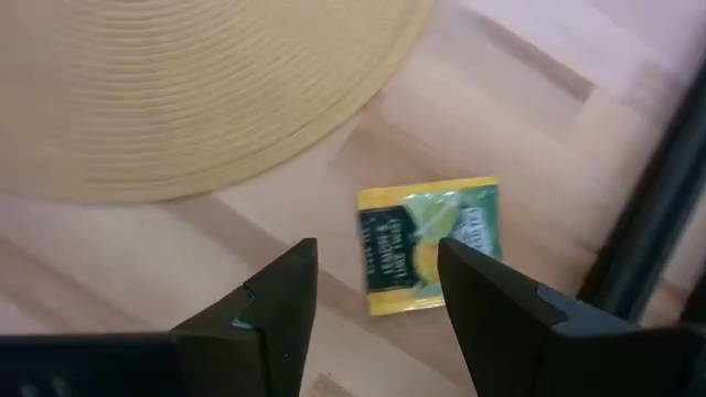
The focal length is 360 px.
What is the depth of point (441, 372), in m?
0.18
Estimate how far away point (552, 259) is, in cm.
19.3
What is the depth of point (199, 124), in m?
0.19
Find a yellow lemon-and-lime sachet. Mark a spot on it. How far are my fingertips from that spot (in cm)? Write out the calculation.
Where the fingertips would meet: pixel (385, 257), depth ~ 10.9 cm
Yellow lemon-and-lime sachet: pixel (413, 214), depth ~ 19.0 cm
Forward = object depth - fingertip depth = 19.0 - 10.9 = 8.1 cm
Right of the fingertips ~ 2.2 cm
Down from the fingertips ~ -0.9 cm
Straight-line distance = sqrt(forward**2 + right**2 + down**2) = sqrt(8.1**2 + 2.2**2 + (-0.9)**2) = 8.4 cm
